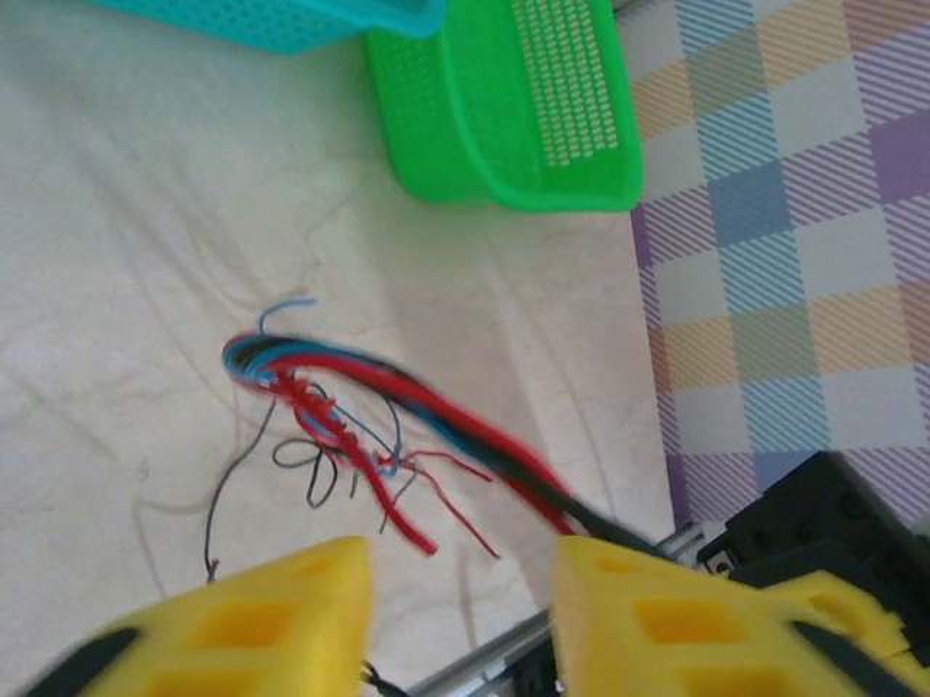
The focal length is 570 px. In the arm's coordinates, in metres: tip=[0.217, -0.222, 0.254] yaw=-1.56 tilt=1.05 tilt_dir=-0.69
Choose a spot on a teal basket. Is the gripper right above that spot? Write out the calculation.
Teal basket: at (269, 25)
Where the gripper would land: (50, 531)
Offset right in the picture ≈ 0.047 m
Offset up in the picture ≈ 0.265 m
Picture right, in the arm's axes = (cos(yaw), sin(yaw)) = (cos(-1.56), sin(-1.56)) = (0.011, -1.000)
Picture up, in the arm's axes = (-sin(yaw), cos(yaw)) = (1.000, 0.011)
Move = offset right × picture right + offset up × picture up = 0.047 × (0.011, -1.000) + 0.265 × (1.000, 0.011) = (0.266, -0.044) m
Goal = tip + move = (0.217, -0.222) + (0.266, -0.044) = (0.483, -0.266) m
Length of the move = √(0.266² + (-0.044)²) = 0.270 m
Lined up (within 0.02 m)? 0.270 ≥ 0.02, so no
